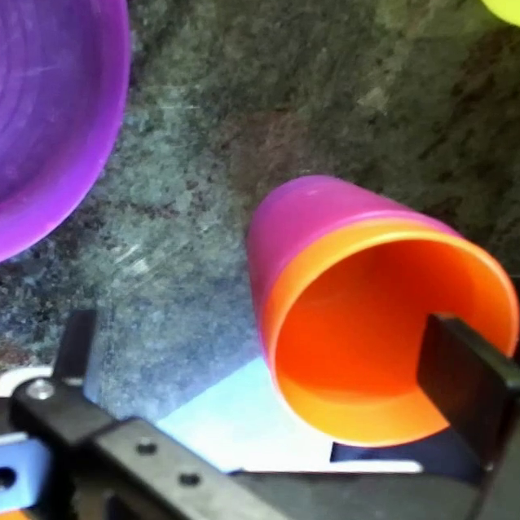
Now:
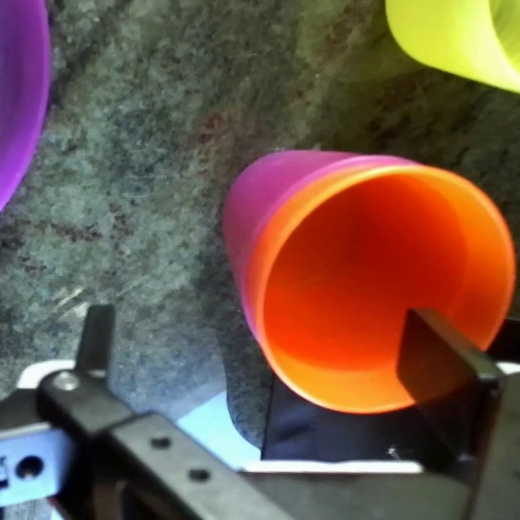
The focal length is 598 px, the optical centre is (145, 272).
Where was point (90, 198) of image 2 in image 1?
[168, 177]
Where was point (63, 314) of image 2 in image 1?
[144, 288]
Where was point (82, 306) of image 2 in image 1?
[162, 280]
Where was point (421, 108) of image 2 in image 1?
[508, 69]
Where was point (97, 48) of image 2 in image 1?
[172, 29]
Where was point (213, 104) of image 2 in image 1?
[289, 78]
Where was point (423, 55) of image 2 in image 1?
[510, 14]
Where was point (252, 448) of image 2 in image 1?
hidden
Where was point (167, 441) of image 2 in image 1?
on the gripper
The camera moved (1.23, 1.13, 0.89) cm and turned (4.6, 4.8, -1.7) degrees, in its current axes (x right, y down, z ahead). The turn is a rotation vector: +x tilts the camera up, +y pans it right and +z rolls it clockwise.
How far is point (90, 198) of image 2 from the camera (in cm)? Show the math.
Same point in image 1: (168, 177)
Lens distortion: small
Corrected for the turn = (168, 177) rotated by (-4.6, -4.8, 1.7) degrees = (120, 226)
Parallax in x = 120 - 90 = 30 px
Pixels from centre = 120 - 145 = -25 px
Depth = (focal length * move right - pixels from centre * move ahead) / parallax = (598 * 1.23 - (-25) * 0.89) / 30 = (735.54 - (-22.25)) / 30 = 757.79 / 30 = 25.3 cm
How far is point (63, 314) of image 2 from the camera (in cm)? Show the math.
Same point in image 1: (144, 288)
Lens distortion: small
Corrected for the turn = (144, 288) rotated by (-4.6, -4.8, 1.7) degrees = (92, 336)
Parallax in x = 92 - 63 = 29 px
Pixels from centre = 92 - 145 = -53 px
Depth = (focal length * move right - pixels from centre * move ahead) / parallax = (598 * 1.23 - (-53) * 0.89) / 29 = (735.54 - (-47.17)) / 29 = 782.71 / 29 = 27.0 cm
